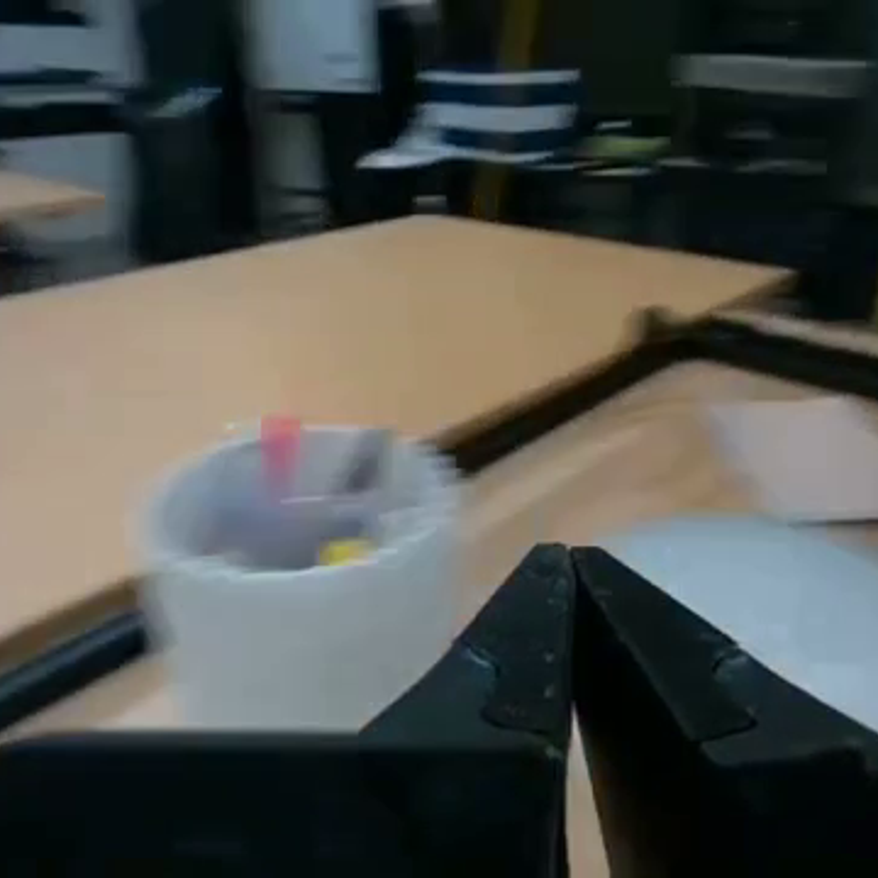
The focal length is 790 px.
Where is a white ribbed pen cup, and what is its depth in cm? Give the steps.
Position in the image: (293, 647)
Edge pixels: (149, 579), (454, 579)
Size in the image = 454 − 149 = 305 px
True size ≈ 10.7 cm
Depth = focal length × true size / size in the image = 790 × 10.7 / 305 = 27.7 cm
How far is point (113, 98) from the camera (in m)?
3.139
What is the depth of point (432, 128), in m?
2.666
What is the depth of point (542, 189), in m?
2.539
